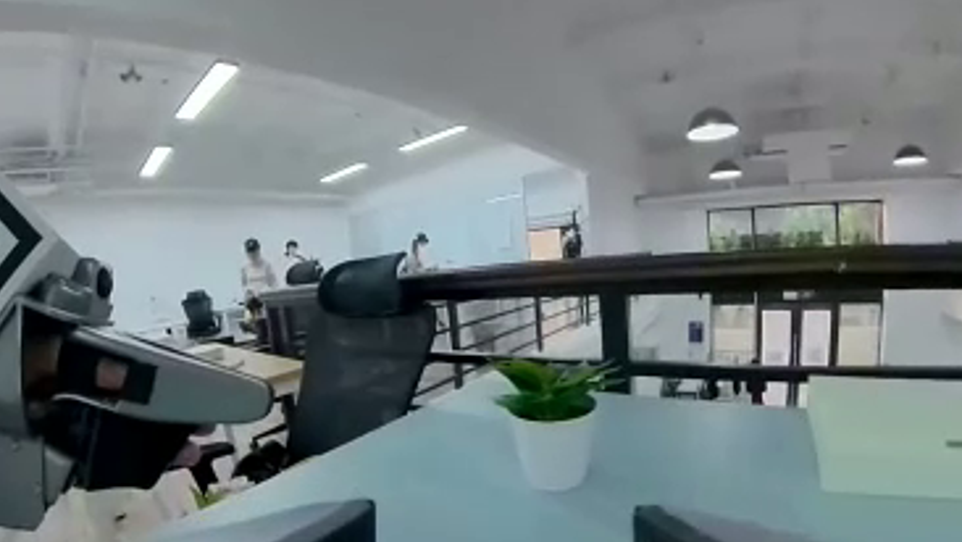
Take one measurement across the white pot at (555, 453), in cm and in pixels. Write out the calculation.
Physical size ≈ 8.1 cm
Edges: (518, 454), (589, 450)
Size in pixels = √((589 − 518)² + (454 − 450)²) = 71 px
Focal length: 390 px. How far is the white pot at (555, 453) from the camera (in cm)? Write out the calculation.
Depth = focal length × physical size ÷ size in pixels = 390 × 8.1 ÷ 71 = 44.5 cm
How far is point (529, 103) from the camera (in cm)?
351.3
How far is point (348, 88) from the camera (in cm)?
195.5
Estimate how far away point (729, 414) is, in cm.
59.6
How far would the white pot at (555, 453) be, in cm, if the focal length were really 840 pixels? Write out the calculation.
Depth = focal length × physical size ÷ size in pixels = 840 × 8.1 ÷ 71 = 95.8 cm
